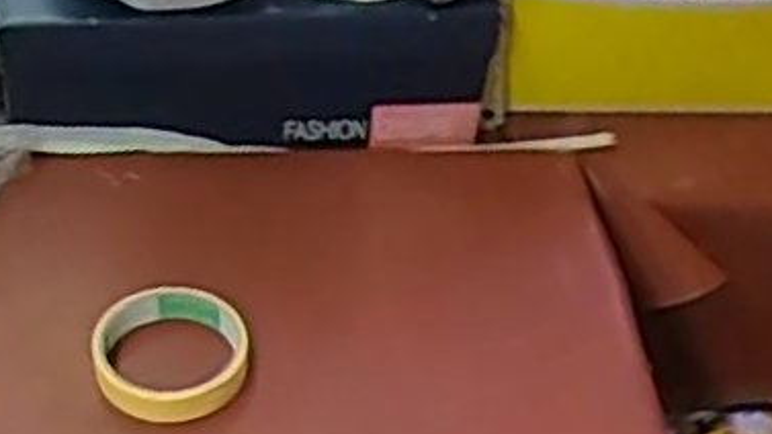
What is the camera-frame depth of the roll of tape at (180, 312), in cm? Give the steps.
Opposite edges: (90, 356), (252, 356)
Physical size parallel to the image plane ≈ 9.3 cm
Size in pixels = 252 - 90 = 162 px
Focal length ≈ 1290 px
Depth = focal length × physical size / size in pixels = 1290 × 9.3 / 162 = 74.1 cm
